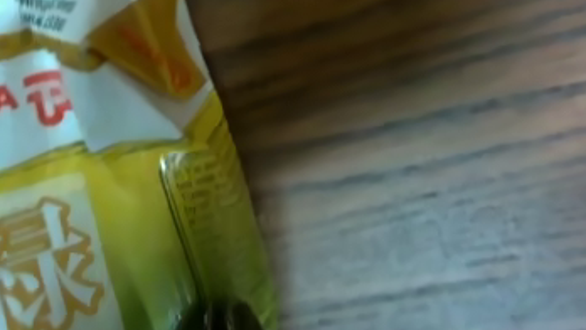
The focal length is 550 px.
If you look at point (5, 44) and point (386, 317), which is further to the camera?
point (386, 317)

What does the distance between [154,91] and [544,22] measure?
0.224 ft

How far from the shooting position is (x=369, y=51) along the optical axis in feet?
0.341

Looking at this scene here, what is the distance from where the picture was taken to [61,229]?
86 millimetres

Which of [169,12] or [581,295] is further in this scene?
[581,295]

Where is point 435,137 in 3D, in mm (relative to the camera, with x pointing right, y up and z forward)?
(27, 6, 110)

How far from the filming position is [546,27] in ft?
0.327

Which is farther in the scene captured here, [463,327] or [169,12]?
[463,327]

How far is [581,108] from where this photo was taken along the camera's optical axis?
0.105 metres

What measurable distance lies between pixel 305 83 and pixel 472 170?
3.7cm

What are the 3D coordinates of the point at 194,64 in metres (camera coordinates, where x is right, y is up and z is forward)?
(-0.018, 0.018, 0.098)

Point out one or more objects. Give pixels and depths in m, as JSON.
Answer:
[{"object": "carton", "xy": [46, 218], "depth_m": 0.085}]

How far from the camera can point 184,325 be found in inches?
3.22

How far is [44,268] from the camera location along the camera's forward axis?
0.086 m

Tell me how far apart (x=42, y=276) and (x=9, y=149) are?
0.022 meters

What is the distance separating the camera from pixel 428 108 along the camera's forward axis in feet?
0.352

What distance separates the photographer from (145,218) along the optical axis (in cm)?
8.9

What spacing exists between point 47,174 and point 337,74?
0.184 ft
